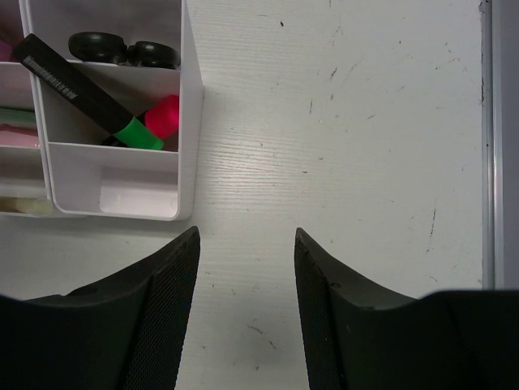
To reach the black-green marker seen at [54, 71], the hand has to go left.
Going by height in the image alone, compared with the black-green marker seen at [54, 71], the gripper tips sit lower.
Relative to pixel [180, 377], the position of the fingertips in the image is higher.
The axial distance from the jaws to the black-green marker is 10.3 cm.
